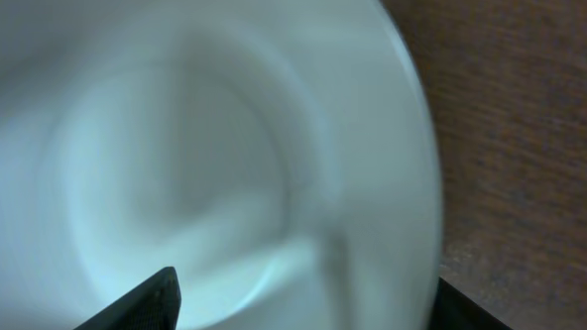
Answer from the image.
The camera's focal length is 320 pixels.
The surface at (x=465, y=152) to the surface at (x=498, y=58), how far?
Close to 1.4 inches.
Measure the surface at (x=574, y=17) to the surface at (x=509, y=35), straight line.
Approximately 0.9 inches.
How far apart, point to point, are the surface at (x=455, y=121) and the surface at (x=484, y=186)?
It's about 1.0 inches.
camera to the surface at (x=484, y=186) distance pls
About 4.7 inches from the camera.
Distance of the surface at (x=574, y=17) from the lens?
About 4.6 inches from the camera.
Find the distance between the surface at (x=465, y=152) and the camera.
Roughly 4.7 inches.
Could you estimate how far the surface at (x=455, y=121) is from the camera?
It's 4.8 inches away.
